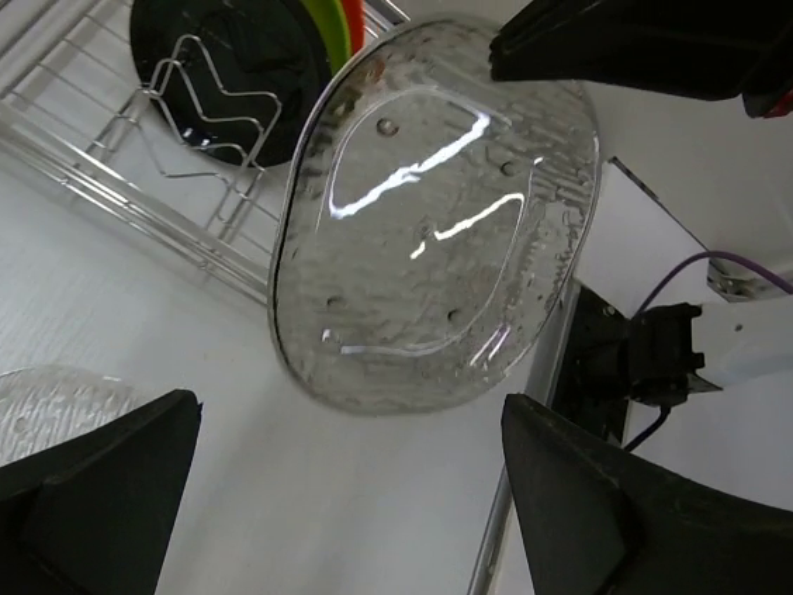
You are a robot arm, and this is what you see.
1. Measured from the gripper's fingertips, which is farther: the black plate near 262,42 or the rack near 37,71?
the rack
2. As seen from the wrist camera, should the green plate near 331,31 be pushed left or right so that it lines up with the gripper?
right
